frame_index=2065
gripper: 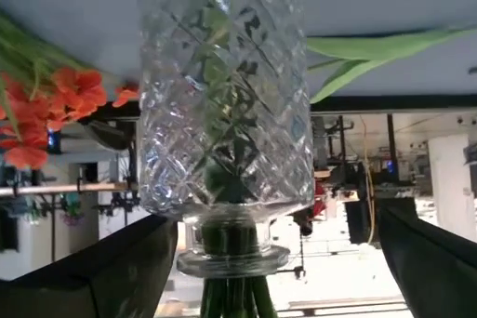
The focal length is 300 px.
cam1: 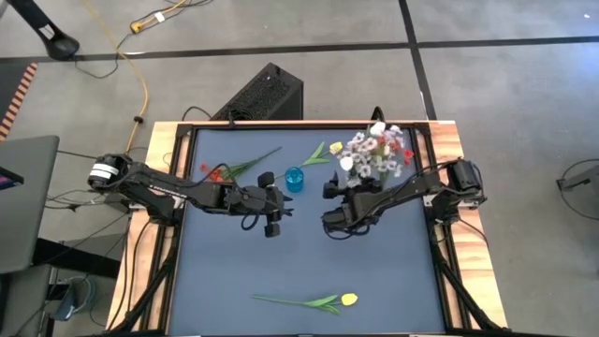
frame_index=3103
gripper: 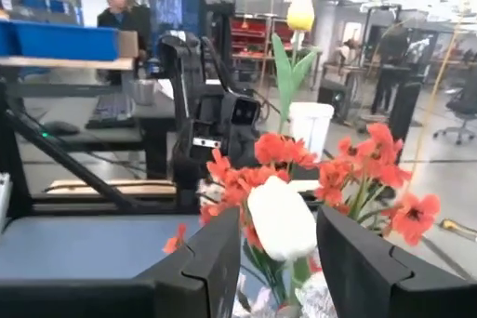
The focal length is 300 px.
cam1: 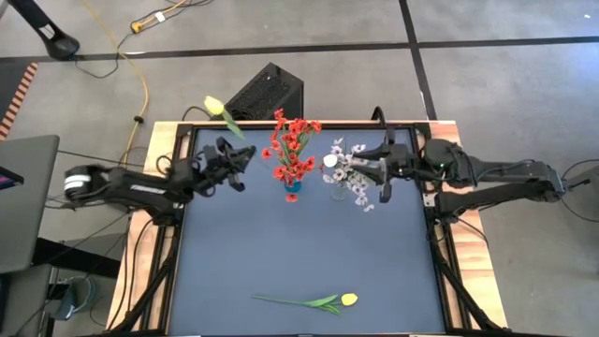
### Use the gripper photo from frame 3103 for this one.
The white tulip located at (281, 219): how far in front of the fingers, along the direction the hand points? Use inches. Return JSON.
{"estimate_in": 2}

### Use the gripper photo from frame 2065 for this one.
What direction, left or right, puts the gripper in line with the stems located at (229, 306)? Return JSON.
{"estimate": "left"}

